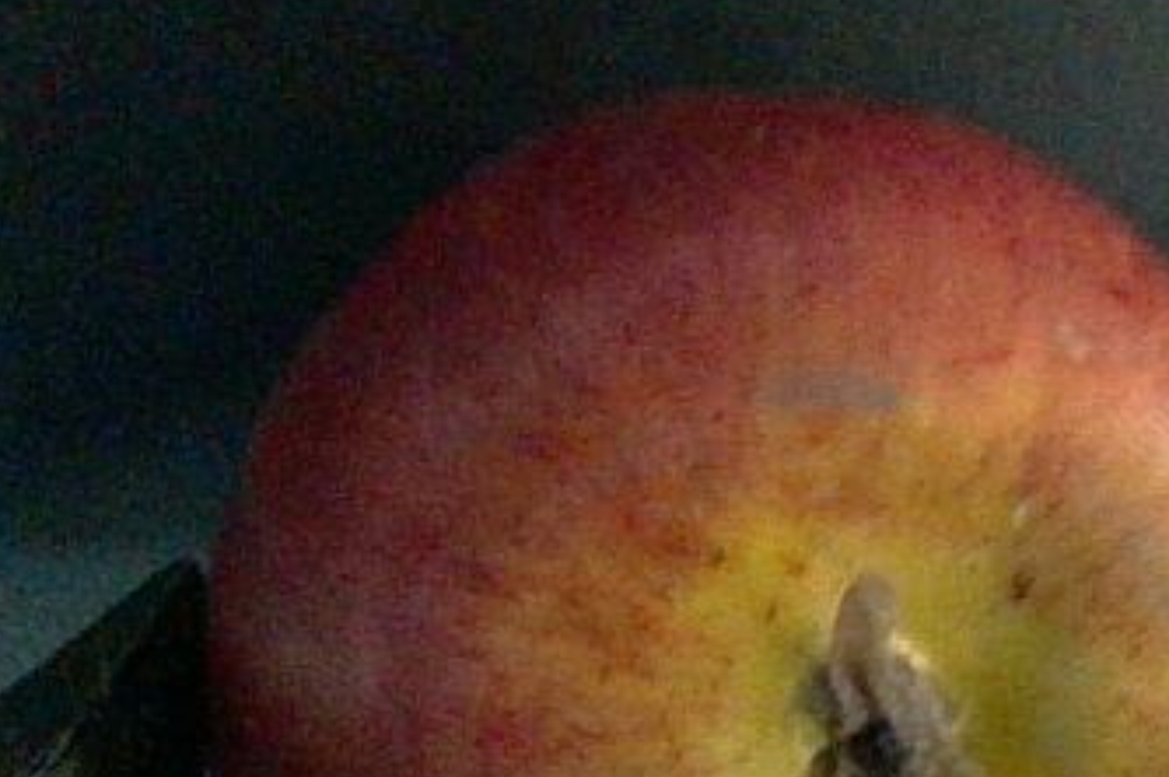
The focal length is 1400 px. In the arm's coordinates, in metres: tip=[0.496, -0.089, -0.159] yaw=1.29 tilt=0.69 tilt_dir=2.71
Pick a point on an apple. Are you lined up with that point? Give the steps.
Apple: at (778, 649)
Spot straight below the gripper: (781, 623)
Offset right in the picture ≈ -0.006 m
Offset up in the picture ≈ 0.000 m
Picture right, in the arm's axes = (cos(yaw), sin(yaw)) = (cos(1.29), sin(1.29)) = (0.277, 0.961)
Picture up, in the arm's axes = (-sin(yaw), cos(yaw)) = (-0.961, 0.277)
Move = offset right × picture right + offset up × picture up = -0.006 × (0.277, 0.961) + 0.000 × (-0.961, 0.277) = (-0.002, -0.006) m
Goal = tip + move = (0.496, -0.089) + (-0.002, -0.006) = (0.494, -0.095) m
Length of the move = √((-0.002)² + (-0.006)²) = 0.006 m
Lined up (within 0.02 m)? 0.006 < 0.02, so yes
